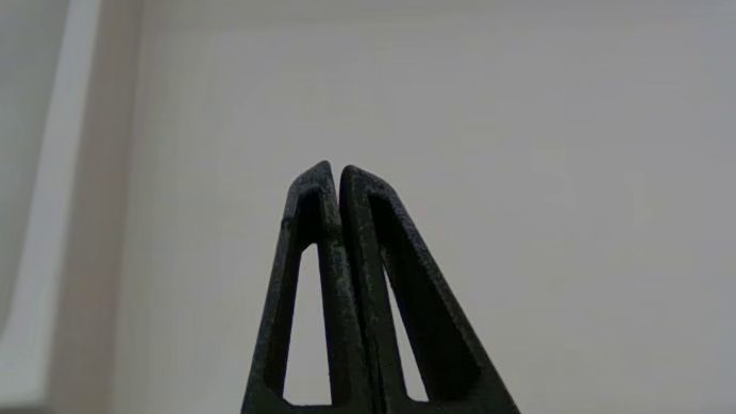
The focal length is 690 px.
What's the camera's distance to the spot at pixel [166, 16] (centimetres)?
Around 37.5 cm.
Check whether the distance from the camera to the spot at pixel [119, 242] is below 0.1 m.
No
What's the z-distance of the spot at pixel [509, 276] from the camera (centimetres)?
29.2 cm or so.
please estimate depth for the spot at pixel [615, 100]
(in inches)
I'd say 14.0 in.
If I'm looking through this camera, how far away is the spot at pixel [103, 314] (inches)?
It's 10.0 in away.
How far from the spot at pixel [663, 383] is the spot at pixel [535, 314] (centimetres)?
Estimated: 5.2 cm.
